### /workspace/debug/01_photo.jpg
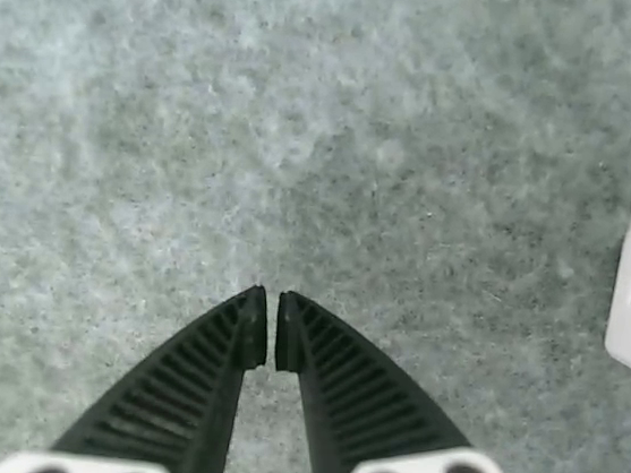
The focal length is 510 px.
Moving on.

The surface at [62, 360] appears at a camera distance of 0.15 metres.
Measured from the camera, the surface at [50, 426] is 0.15 metres away.
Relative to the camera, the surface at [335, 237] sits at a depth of 0.14 metres.
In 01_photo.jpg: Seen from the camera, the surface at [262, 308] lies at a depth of 0.12 metres.
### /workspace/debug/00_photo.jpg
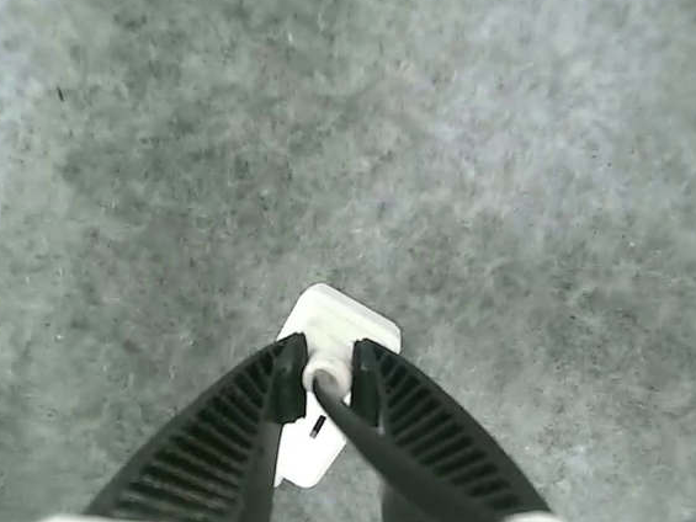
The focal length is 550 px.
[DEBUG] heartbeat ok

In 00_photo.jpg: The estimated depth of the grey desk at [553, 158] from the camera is 0.15 metres.
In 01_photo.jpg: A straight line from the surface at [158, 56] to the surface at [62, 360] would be 0.09 metres long.
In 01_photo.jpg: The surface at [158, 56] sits 0.13 metres from the camera.
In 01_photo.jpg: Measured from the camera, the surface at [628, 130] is 0.14 metres away.
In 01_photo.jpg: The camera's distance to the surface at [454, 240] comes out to 0.14 metres.
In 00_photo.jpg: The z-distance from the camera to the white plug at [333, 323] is 0.15 metres.
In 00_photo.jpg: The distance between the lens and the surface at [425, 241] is 0.15 metres.
